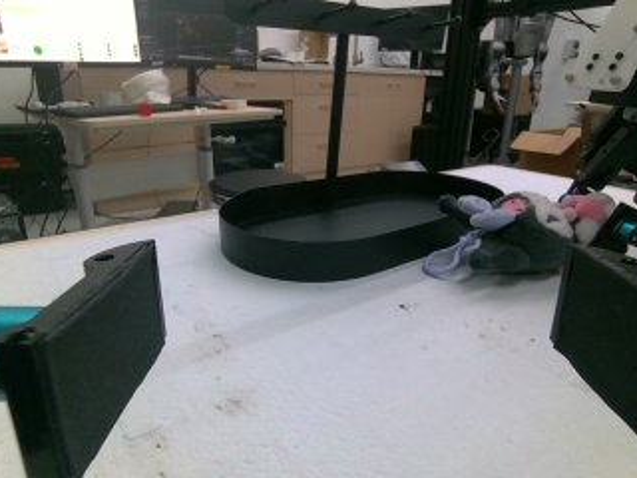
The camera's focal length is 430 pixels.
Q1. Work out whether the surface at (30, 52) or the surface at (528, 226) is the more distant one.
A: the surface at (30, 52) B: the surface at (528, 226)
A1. A: the surface at (30, 52)

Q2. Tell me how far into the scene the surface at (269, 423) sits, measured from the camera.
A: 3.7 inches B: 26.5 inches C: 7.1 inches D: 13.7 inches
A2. C: 7.1 inches

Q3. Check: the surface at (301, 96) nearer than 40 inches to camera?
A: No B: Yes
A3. A: No

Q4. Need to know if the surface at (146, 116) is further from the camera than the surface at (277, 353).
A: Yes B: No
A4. A: Yes

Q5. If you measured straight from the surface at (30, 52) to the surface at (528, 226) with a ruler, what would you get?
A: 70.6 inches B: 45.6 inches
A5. B: 45.6 inches

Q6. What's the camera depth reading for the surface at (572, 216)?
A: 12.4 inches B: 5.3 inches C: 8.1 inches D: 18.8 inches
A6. A: 12.4 inches

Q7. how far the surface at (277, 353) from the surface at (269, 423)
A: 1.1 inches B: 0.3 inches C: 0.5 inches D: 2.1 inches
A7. D: 2.1 inches

